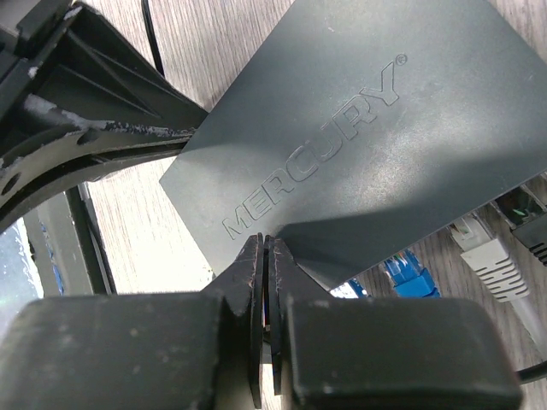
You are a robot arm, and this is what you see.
Distance (pixel (470,170), pixel (415,61)) (centimetres)	3.8
pixel (226,28) or pixel (470,170) farther away	pixel (226,28)
deeper object, pixel (415,61) vs pixel (124,286)	pixel (124,286)
pixel (328,188) observed depth (centimetres)	13.0
camera range to pixel (238,226) (centimetres)	16.2
sensor-to-pixel (502,146) distance (centimetres)	9.4
